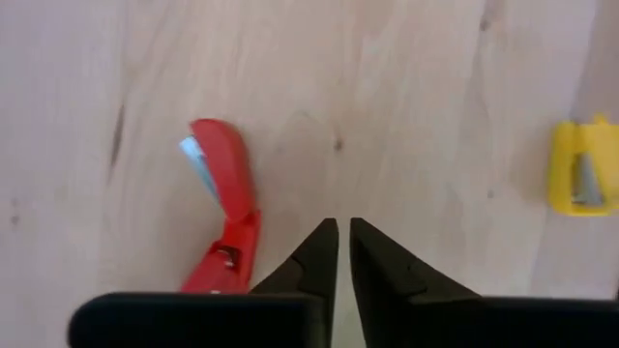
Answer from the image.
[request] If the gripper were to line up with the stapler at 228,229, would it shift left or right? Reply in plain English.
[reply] The stapler at 228,229? left.
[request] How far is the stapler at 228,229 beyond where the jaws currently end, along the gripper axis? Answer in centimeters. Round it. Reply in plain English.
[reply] Around 1 cm forward.
